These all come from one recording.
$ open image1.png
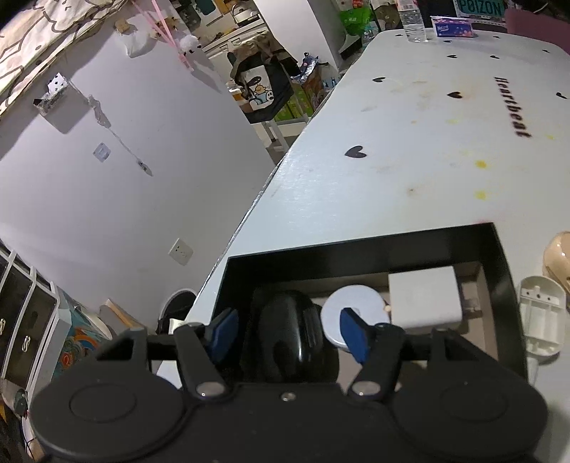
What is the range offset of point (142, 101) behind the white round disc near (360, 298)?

23.1 inches

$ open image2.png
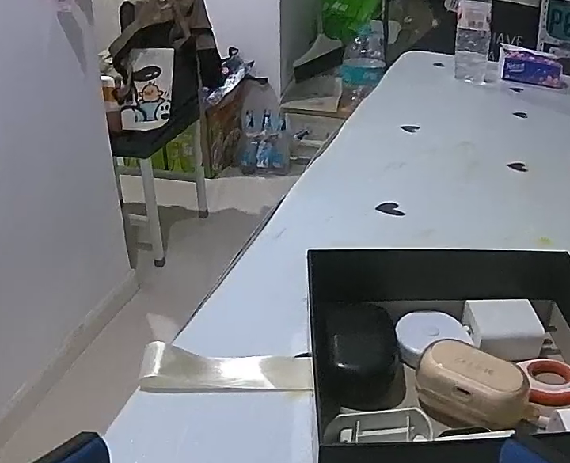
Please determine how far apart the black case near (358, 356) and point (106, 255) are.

51.6 inches

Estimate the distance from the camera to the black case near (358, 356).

14.3 inches

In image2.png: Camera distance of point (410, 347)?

15.3 inches

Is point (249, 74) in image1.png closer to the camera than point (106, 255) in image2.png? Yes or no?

yes

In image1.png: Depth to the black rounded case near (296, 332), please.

7.4 inches

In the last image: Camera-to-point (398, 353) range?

14.8 inches

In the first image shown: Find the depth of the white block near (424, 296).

6.4 inches

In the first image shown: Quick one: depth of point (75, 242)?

27.0 inches

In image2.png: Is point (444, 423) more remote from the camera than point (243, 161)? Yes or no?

no

